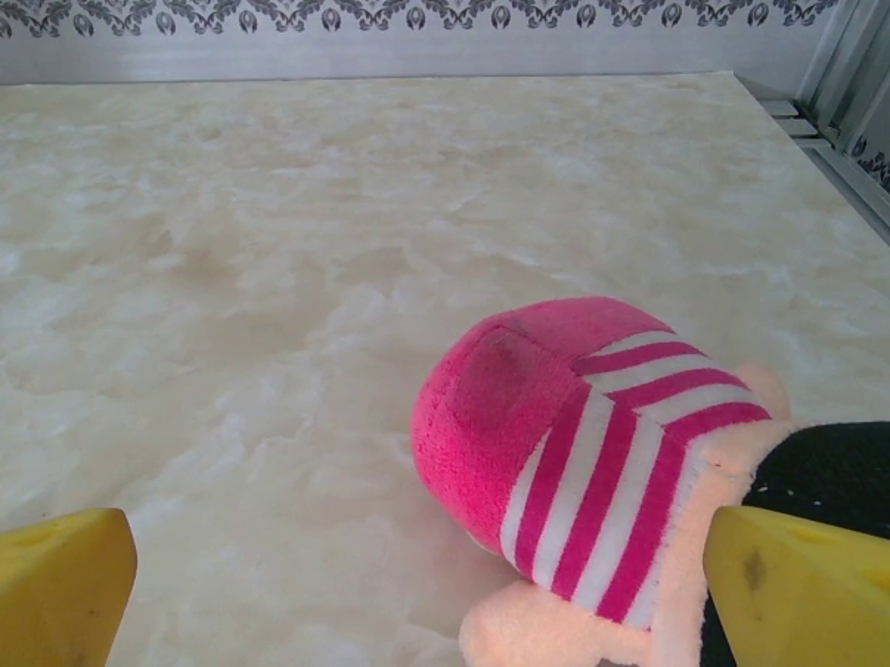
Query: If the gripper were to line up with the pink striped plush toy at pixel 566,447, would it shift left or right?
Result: The pink striped plush toy at pixel 566,447 is positioned to the gripper's right.
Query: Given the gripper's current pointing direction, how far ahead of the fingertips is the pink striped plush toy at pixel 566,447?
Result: Along the tool axis, the pink striped plush toy at pixel 566,447 sits beyond the tool tip by 4.1 cm.
